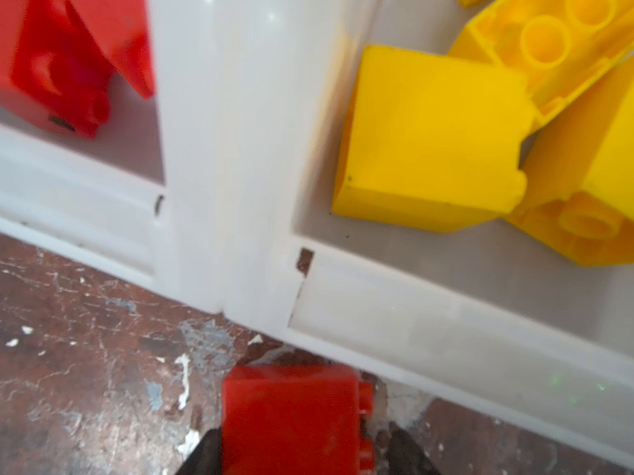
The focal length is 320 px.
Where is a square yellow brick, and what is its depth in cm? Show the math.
Position in the image: (438, 117)
Opposite edges: (345, 127), (518, 157)
Span in pixels = sqrt((518 - 345)**2 + (157 - 127)**2) = 176 px
Physical span ~ 4.0 cm
Depth = focal length * physical span / span in pixels = 320 * 4.0 / 176 = 7.3 cm
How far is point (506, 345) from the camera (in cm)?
6.2
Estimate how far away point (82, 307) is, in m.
0.106
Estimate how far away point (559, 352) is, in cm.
6.1
